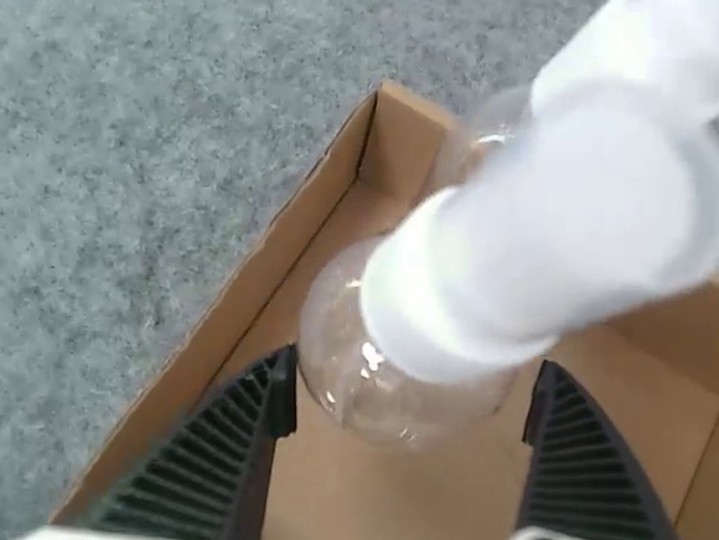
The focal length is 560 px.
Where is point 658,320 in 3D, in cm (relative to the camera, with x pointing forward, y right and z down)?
(19.1, 10.2, 1.7)

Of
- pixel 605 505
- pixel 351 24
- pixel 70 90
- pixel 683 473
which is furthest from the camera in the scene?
pixel 351 24

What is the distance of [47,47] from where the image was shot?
23.1 cm

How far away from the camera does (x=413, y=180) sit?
0.699 ft

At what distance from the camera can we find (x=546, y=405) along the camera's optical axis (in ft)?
0.36

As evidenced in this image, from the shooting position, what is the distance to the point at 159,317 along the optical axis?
197mm

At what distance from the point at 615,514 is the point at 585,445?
1.6 centimetres

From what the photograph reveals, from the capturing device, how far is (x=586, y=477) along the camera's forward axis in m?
0.09

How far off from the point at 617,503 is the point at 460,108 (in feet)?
0.62

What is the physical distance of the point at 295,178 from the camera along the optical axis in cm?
22.1

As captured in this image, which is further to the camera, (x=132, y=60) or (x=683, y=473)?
(x=132, y=60)

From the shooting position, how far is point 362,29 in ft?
0.83

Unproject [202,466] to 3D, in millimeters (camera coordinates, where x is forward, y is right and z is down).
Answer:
(94, -27, 33)

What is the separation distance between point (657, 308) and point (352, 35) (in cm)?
16.8

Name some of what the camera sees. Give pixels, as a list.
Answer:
- clear bottle (383,387)
- cardboard box (260,303)

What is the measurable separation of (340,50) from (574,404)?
191 millimetres

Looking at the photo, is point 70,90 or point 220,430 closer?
point 220,430

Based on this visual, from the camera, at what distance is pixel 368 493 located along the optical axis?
7.40 inches
